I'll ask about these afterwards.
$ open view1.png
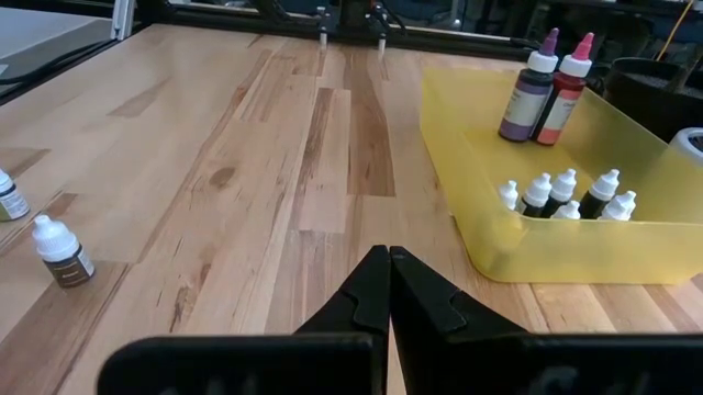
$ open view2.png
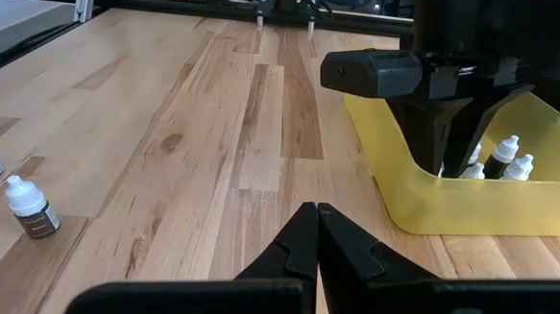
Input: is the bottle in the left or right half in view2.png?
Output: Left
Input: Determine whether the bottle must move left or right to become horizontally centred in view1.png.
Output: Left
